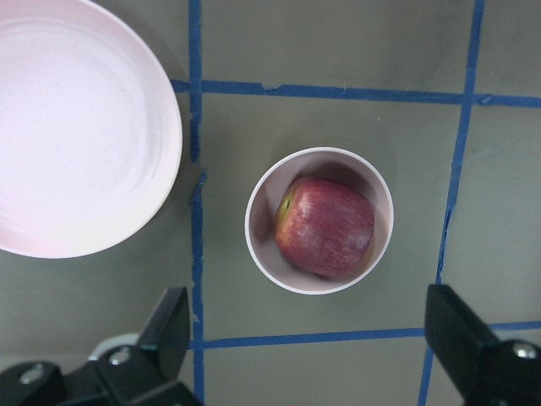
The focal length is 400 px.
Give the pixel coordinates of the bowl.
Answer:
(254, 244)

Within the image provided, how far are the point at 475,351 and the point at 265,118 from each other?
0.869ft

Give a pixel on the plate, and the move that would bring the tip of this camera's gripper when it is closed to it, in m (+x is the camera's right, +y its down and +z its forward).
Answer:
(76, 127), offset (-0.171, -0.097, 0.153)

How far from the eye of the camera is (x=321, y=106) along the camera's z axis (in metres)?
0.344

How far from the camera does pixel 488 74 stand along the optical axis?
0.360 metres

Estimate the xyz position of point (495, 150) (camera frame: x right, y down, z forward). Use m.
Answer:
(0.210, -0.049, 0.380)

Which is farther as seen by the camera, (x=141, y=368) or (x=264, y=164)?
(x=264, y=164)

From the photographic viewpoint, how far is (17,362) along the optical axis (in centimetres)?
35.4

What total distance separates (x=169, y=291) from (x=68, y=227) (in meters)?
0.235

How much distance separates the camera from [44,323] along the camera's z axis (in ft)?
1.148

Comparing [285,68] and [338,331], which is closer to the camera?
[285,68]

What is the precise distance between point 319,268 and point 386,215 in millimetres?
71

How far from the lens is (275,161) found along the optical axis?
350 mm

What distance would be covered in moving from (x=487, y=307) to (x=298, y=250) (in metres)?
0.253

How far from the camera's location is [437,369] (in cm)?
43.1

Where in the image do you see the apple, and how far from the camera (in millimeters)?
(325, 227), 293 millimeters

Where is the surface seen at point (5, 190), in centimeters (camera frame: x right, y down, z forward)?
(-21.6, -0.9, 31.3)

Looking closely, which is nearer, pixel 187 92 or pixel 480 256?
pixel 187 92

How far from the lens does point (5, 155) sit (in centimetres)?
30.7

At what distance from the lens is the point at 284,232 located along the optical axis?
0.301 meters
